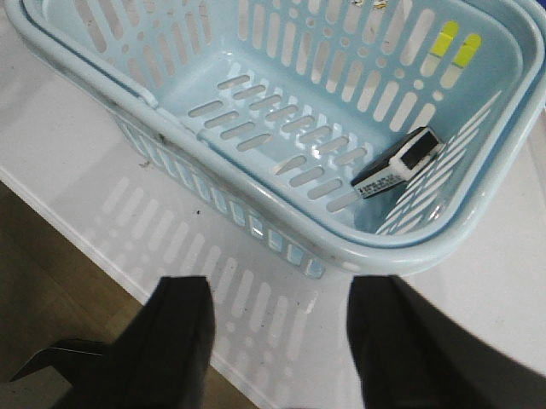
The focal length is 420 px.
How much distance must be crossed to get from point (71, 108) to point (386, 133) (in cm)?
33.0

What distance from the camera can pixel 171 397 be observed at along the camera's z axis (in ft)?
0.234

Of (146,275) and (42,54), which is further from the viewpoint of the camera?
(146,275)

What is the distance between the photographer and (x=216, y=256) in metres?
0.386

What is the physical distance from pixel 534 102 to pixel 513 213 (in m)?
0.212

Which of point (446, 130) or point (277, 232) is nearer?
point (277, 232)

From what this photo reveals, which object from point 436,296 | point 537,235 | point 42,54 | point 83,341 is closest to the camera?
point 42,54

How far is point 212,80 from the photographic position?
463 mm

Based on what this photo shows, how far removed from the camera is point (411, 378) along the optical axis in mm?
76

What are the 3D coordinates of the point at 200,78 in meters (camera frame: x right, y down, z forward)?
(-0.076, -0.127, 0.462)

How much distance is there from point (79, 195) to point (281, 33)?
252 mm

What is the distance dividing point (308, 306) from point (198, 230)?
0.123 meters

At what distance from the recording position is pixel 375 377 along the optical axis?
0.084 m

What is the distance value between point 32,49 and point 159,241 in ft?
0.628

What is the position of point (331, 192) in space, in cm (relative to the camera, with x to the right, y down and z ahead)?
(6.0, -0.2, 41.1)

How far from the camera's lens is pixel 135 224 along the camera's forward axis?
1.296ft

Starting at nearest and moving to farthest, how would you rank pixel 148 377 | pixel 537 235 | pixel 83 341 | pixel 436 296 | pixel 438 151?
pixel 148 377 < pixel 438 151 < pixel 436 296 < pixel 537 235 < pixel 83 341

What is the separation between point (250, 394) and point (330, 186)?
0.200 meters

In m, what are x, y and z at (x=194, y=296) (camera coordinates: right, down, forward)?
(-0.018, 0.024, 0.101)

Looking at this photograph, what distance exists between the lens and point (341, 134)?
0.442 meters

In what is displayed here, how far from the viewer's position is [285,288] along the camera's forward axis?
377mm

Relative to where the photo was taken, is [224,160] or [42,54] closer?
[224,160]

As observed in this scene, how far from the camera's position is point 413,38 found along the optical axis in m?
0.346
